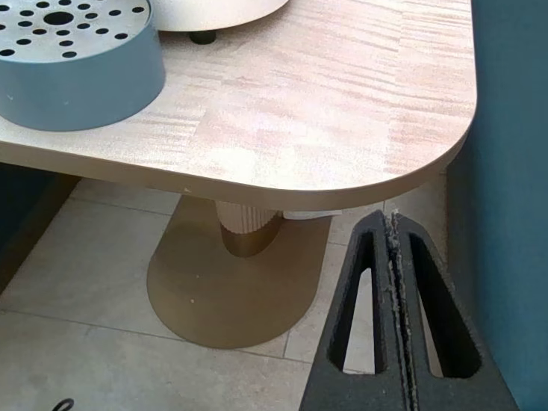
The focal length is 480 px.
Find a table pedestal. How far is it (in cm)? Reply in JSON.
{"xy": [237, 258], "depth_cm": 112.6}
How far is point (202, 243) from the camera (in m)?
1.144
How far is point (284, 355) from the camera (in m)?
1.020
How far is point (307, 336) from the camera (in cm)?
105.0
